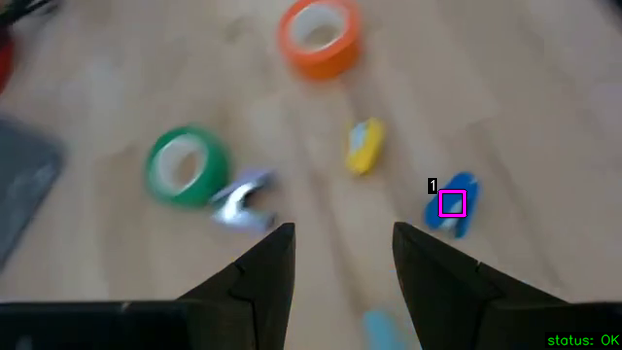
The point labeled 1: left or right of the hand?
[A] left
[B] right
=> B
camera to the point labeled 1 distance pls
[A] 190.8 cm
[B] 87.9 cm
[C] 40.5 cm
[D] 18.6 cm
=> D
